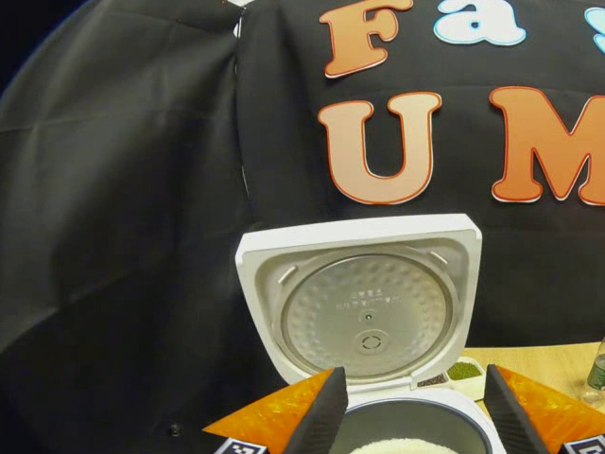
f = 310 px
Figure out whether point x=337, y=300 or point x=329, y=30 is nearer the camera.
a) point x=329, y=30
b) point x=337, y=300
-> b
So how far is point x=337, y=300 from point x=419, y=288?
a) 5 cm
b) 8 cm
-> b
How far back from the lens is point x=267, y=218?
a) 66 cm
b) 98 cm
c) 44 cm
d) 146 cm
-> b
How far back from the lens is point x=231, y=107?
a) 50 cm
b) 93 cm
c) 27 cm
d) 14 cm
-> b
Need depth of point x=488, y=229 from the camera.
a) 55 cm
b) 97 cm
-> a
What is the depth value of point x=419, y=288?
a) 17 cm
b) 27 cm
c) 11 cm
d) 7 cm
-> b
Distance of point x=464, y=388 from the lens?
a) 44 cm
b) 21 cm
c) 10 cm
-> a
